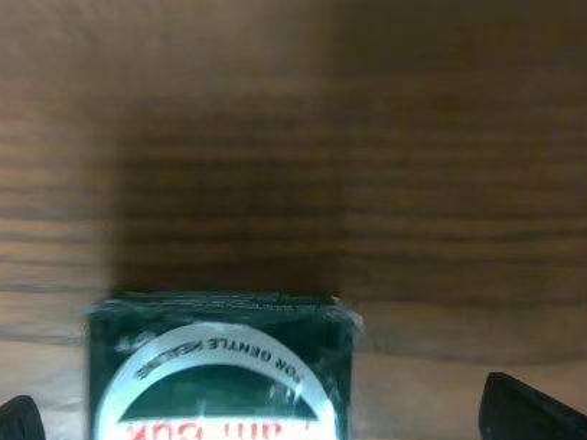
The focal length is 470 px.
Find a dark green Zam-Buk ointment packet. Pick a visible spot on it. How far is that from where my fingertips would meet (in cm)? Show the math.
Where the fingertips would meet: at (247, 429), depth ≈ 9.5 cm
Dark green Zam-Buk ointment packet: at (221, 367), depth ≈ 9.6 cm
Ahead = object depth - fingertip depth = 9.6 - 9.5 = 0.1 cm
Right of the fingertips ≈ -0.5 cm
Down from the fingertips ≈ -1.2 cm
Straight-line distance = √(ahead² + right² + down²) = √(0.1² + (-0.5)² + (-1.2)²) = 1.3 cm
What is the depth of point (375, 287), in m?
0.131
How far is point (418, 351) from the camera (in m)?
0.131
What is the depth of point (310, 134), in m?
0.128
